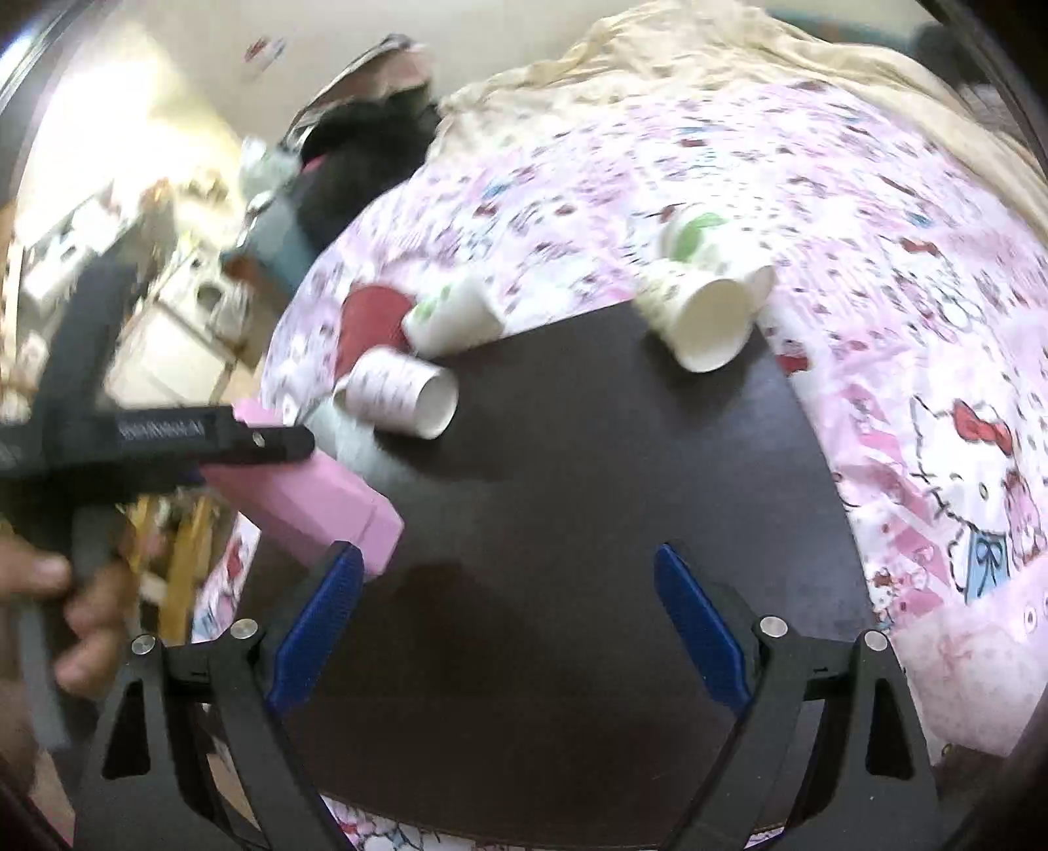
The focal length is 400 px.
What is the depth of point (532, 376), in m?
0.33
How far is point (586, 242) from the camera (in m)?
0.40
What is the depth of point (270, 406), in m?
0.51
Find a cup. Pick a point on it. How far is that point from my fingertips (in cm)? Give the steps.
Where the fingertips would meet: pixel (510, 545), depth ≈ 12.9 cm
Cup: pixel (394, 391), depth ≈ 30.1 cm
Forward = object depth - fingertip depth = 30.1 - 12.9 = 17.2 cm
Right of the fingertips ≈ -8.8 cm
Down from the fingertips ≈ -6.9 cm
Straight-line distance = √(forward² + right² + down²) = √(17.2² + (-8.8)² + (-6.9)²) = 20.5 cm
